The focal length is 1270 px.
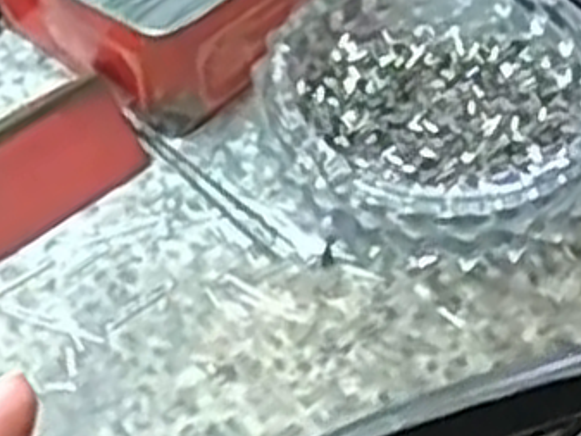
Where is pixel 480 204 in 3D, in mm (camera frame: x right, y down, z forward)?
(61, -4, 407)

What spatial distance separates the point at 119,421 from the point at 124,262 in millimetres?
59

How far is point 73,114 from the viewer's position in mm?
437

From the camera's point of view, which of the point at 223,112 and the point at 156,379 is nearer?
the point at 156,379

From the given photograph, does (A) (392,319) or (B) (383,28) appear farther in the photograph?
(B) (383,28)

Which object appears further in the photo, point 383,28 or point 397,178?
point 383,28

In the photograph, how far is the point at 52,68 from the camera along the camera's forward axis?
478mm

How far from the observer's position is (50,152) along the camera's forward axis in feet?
1.423

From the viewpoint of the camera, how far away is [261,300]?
1.352ft

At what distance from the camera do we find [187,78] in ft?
1.445

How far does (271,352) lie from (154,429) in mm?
43

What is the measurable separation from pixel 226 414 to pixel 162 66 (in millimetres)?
122

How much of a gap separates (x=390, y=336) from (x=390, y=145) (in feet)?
0.231

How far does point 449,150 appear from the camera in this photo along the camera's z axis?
43.5 cm

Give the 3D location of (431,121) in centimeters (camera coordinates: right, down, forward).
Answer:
(4.9, -3.4, 44.1)

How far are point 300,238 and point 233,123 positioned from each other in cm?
5.7

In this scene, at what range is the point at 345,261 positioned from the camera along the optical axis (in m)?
0.423

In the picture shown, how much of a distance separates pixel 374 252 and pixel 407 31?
0.096 metres

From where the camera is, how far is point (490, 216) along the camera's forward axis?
1.329ft

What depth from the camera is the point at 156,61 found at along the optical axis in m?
0.433

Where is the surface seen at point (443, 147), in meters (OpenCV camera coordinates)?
(0.053, -0.024, 0.436)
